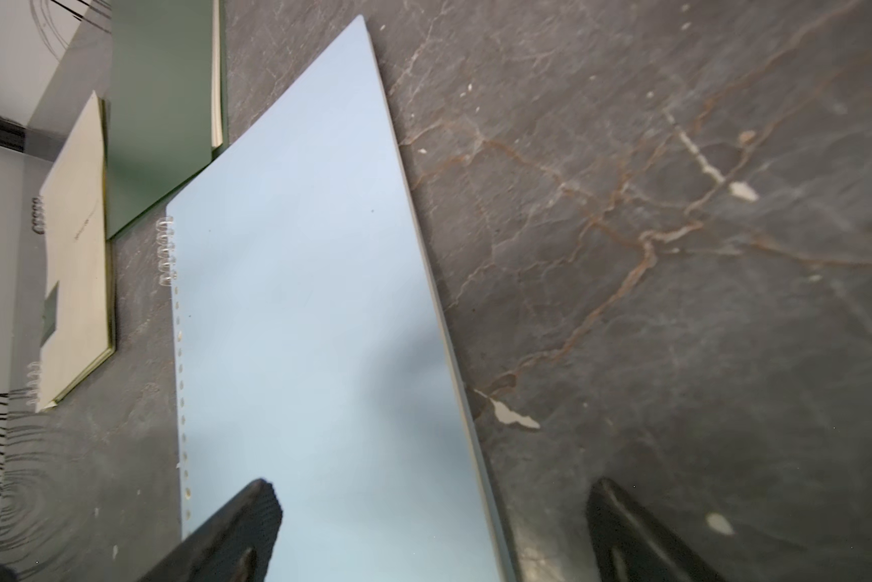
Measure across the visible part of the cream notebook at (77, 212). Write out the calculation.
Physical span ~ 27.6 cm
Opposite edges: (70, 389), (82, 110)
Span in pixels = sqrt((82 - 70)**2 + (389 - 110)**2) = 279 px
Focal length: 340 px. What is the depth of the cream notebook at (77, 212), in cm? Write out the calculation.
Distance = focal length * physical span / span in pixels = 340 * 27.6 / 279 = 33.6 cm
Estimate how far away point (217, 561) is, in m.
0.07
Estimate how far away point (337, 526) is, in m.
0.14
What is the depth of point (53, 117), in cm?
46.4
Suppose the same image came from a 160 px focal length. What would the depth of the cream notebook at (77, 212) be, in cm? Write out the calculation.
Distance = focal length * physical span / span in pixels = 160 * 27.6 / 279 = 15.8 cm
